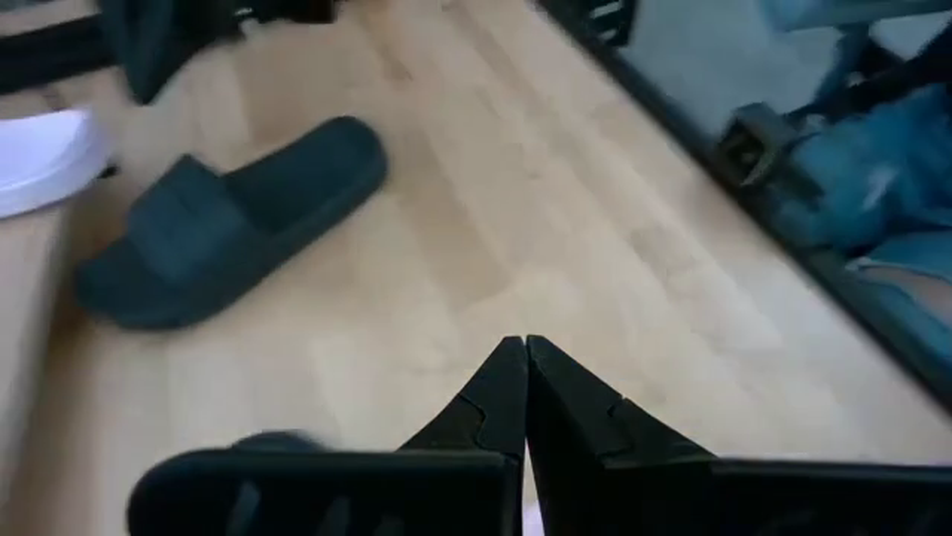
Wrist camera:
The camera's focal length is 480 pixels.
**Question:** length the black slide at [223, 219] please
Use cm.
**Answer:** approx. 22.8 centimetres

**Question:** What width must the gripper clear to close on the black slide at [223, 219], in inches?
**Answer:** approx. 3.8 inches

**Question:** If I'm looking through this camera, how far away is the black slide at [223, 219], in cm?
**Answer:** approx. 31.1 centimetres

